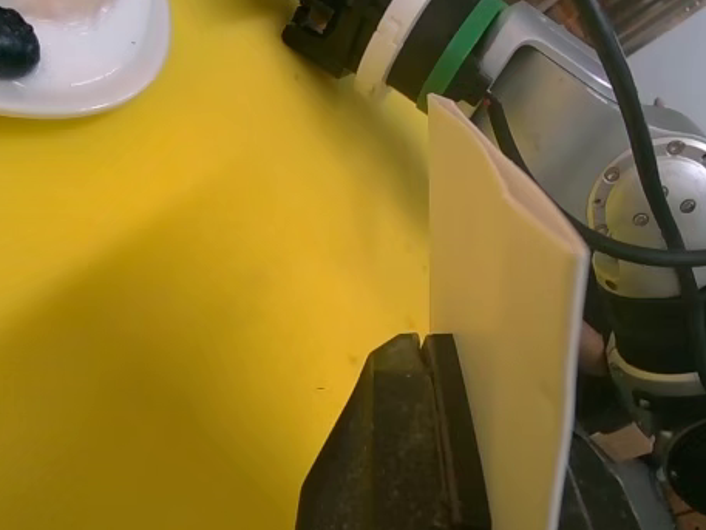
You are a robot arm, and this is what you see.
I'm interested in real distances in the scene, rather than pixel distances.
Prompt: How distant is point column 527, row 147 from point column 108, row 50?
Response: 0.158 meters.

Prompt: How far back from the lens is point column 493, row 181?
Response: 0.062 meters.

Prompt: Work out whether point column 471, row 130 or point column 527, row 147 is the more distant one.
Response: Point column 527, row 147.

Prompt: distance point column 50, row 108 and point column 493, row 181
Response: 0.095 meters.

Prompt: Would point column 448, row 62 be farther from the viewpoint than point column 275, row 260? (Y/N)
Response: Y.

Prompt: Tell me how far into the scene point column 50, row 108 sits, measured from the camera.
Response: 0.121 meters.

